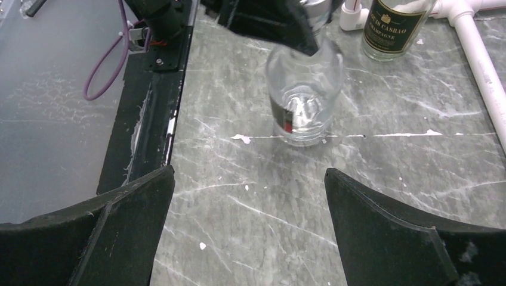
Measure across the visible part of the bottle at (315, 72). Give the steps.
Physical span ~ 8.3 cm
Edge pixels: (266, 74), (342, 71)
Span in pixels = sqrt((342 - 266)**2 + (74 - 71)**2) = 76 px
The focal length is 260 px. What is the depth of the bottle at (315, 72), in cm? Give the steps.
Depth = focal length * physical span / span in pixels = 260 * 8.3 / 76 = 28.4 cm
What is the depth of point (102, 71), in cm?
53.1
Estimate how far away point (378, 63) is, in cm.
45.3
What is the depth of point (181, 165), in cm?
43.1
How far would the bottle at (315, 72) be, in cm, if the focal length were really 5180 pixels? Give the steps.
Depth = focal length * physical span / span in pixels = 5180 * 8.3 / 76 = 565.7 cm
